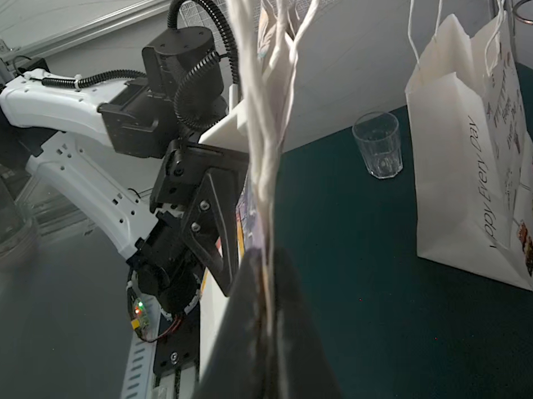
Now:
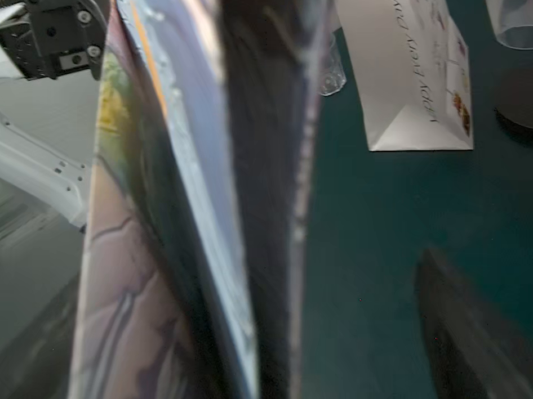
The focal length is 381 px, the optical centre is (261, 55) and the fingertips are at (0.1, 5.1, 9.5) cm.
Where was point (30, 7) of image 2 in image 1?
[137, 92]
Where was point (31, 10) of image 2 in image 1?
[138, 96]
